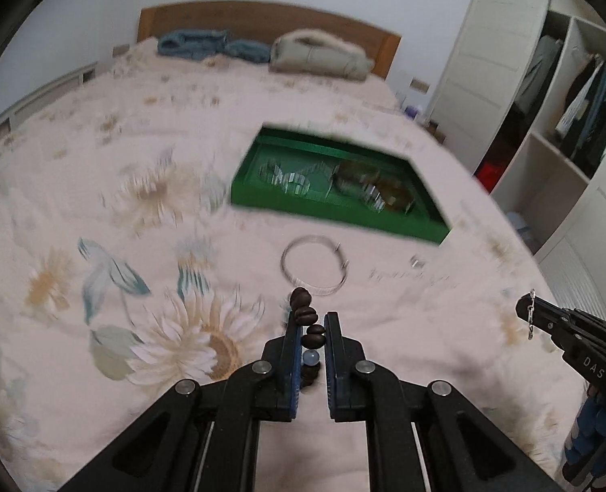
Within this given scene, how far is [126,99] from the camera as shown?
53.4 centimetres

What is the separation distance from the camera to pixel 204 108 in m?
0.504

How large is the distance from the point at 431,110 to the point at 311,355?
2154mm

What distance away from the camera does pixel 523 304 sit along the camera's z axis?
13.9 cm

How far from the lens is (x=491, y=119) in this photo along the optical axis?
1030mm

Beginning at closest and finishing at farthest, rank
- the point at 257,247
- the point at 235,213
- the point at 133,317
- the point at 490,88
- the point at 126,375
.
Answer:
the point at 126,375, the point at 133,317, the point at 257,247, the point at 235,213, the point at 490,88

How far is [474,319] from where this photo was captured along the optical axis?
0.793 feet

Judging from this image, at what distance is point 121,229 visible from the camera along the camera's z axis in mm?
218

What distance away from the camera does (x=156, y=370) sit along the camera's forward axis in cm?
14.2

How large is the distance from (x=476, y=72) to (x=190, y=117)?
1787 mm

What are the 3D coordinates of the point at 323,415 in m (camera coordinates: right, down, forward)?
(0.014, 0.124, 0.151)

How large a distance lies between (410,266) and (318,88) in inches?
37.70

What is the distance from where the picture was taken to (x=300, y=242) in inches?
10.54

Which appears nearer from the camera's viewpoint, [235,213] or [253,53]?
[235,213]

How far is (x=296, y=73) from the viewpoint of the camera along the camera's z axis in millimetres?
1035

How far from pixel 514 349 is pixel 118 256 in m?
0.478

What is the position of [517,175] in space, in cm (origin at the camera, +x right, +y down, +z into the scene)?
(128.9, -44.1, 103.6)

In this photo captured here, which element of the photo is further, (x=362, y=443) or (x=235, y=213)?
(x=235, y=213)

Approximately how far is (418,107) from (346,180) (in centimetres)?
159.3

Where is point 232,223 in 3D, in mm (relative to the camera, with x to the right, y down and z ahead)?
(-77, -25, 265)

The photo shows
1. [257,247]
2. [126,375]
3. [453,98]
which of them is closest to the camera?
[126,375]

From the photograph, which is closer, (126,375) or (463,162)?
(126,375)

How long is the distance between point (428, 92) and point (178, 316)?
218.2 centimetres
